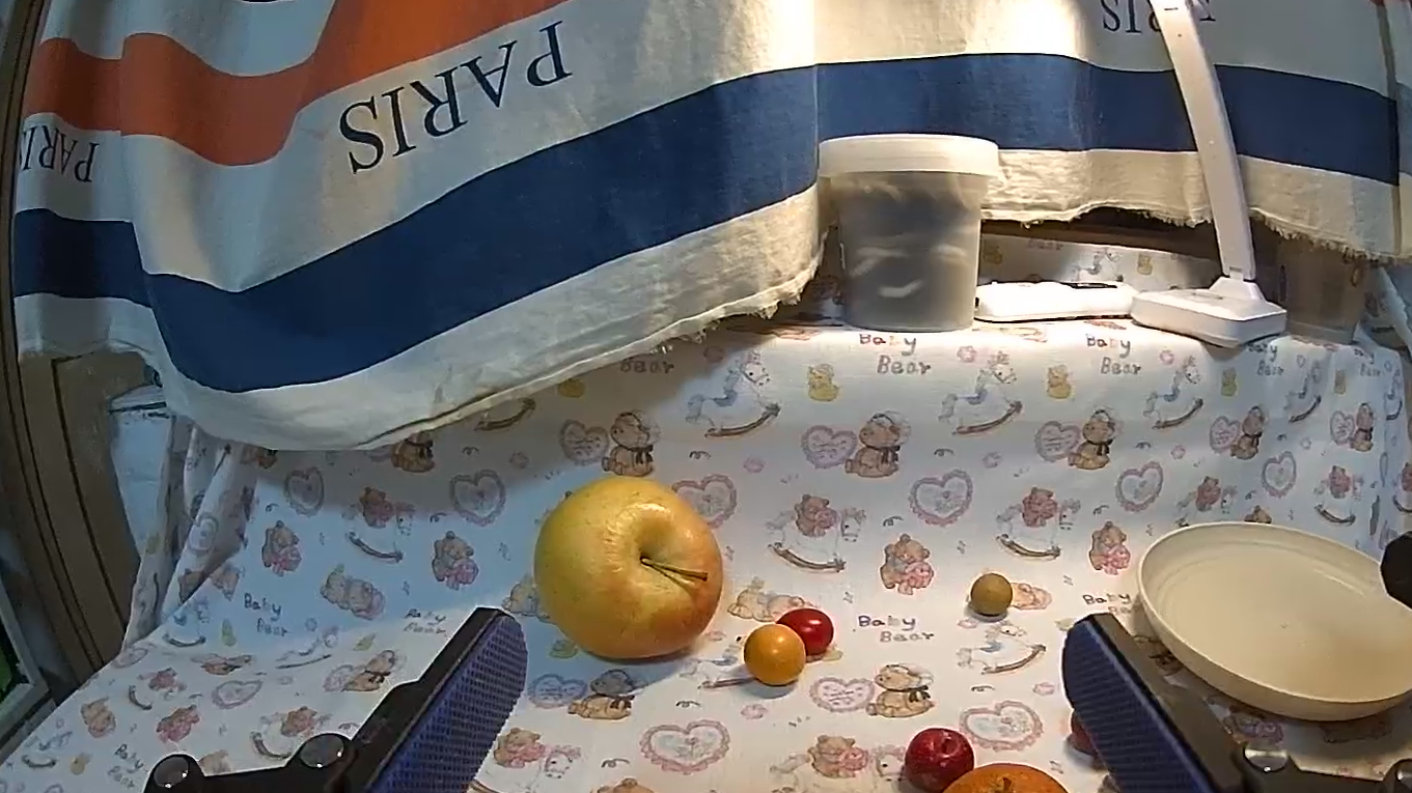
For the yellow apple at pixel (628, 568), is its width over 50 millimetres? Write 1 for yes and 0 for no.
1

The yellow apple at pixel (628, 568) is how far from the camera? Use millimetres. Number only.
266

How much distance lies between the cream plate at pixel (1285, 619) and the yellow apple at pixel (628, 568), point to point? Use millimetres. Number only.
354

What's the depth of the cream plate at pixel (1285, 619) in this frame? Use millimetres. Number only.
268

